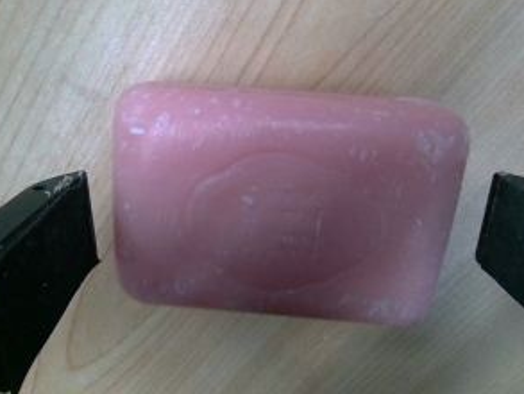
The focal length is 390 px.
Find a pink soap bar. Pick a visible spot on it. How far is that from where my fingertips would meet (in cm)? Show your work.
Where the fingertips would meet: at (279, 186), depth ~ 11.2 cm
Pink soap bar: at (285, 190), depth ~ 6.5 cm
Forward = object depth - fingertip depth = 6.5 - 11.2 = -4.7 cm
Right of the fingertips ~ -0.3 cm
Down from the fingertips ~ 0.0 cm
Total distance = sqrt(forward**2 + right**2 + down**2) = sqrt((-4.7)**2 + (-0.3)**2 + 0.0**2) = 4.7 cm
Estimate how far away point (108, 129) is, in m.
0.111
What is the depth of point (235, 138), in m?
0.064
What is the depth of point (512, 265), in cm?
7.9
